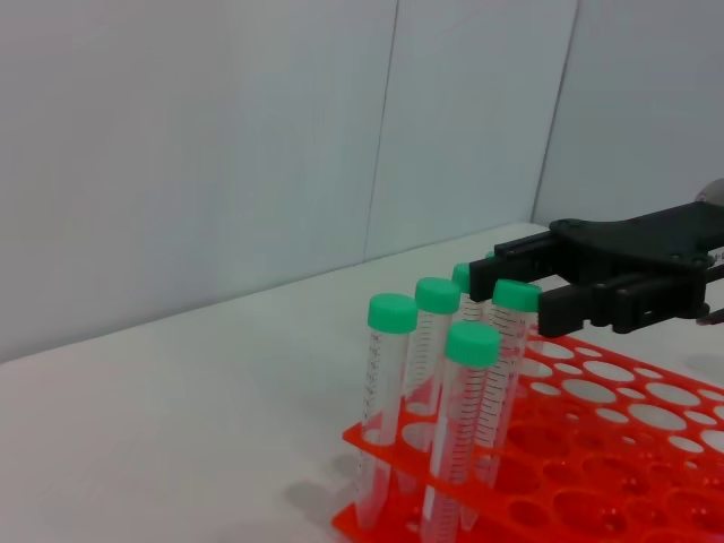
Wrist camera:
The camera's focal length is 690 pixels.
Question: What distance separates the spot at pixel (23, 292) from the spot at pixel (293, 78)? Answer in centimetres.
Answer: 25.8 cm

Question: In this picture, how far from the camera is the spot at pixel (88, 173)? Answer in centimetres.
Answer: 44.4 cm

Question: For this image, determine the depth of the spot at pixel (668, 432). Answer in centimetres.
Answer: 34.5 cm

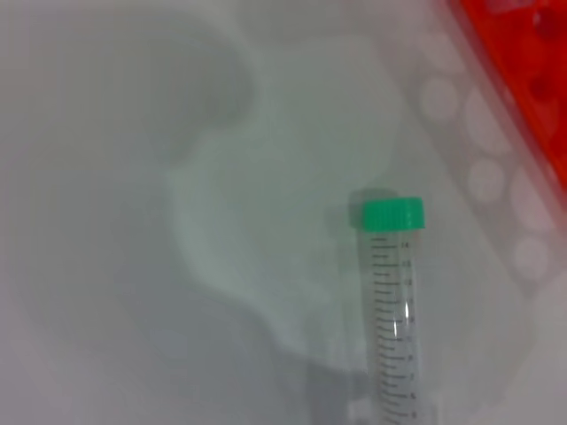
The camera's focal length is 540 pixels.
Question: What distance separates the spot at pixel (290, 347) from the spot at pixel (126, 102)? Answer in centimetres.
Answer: 10.0 cm

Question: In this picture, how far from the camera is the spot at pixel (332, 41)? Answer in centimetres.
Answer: 19.7 cm

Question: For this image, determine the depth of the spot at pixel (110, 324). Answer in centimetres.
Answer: 17.3 cm

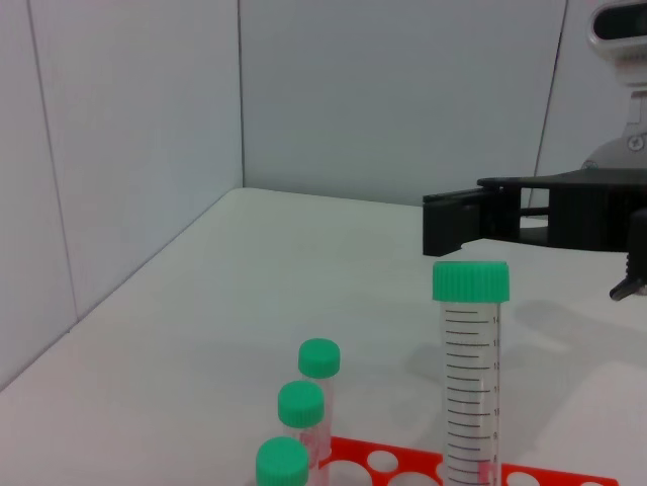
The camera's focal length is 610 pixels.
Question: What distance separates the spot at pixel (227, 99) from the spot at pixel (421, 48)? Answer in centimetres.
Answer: 24.0 cm

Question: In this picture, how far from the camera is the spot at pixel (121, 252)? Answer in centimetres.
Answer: 57.8 cm

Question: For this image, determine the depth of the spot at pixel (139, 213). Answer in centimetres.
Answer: 59.7 cm

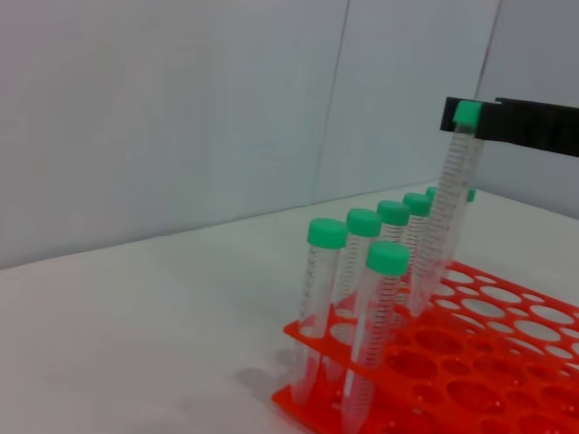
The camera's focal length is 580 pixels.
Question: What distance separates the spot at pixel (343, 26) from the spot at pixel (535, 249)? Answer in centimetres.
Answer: 35.4 cm

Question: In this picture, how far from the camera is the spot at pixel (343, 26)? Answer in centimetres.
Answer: 65.4 cm

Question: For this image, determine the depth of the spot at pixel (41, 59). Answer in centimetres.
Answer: 42.5 cm

